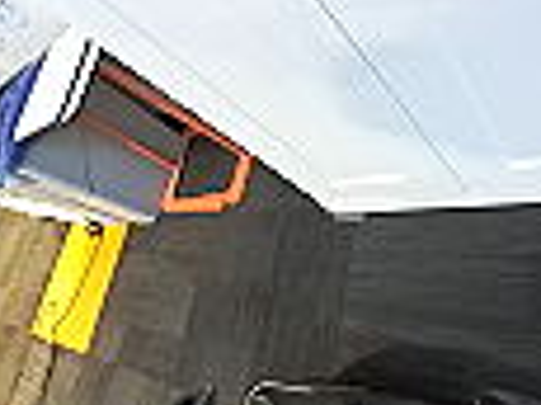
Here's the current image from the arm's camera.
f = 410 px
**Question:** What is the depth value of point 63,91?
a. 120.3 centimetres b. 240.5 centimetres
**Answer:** a

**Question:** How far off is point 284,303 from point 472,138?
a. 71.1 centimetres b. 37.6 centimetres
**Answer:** a

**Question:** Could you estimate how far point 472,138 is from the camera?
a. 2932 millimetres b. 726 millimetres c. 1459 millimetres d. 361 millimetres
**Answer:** b

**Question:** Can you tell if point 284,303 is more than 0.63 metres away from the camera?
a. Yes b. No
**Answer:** a

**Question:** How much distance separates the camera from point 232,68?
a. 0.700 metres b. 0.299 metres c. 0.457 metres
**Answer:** a

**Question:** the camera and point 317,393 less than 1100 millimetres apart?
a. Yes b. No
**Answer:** a

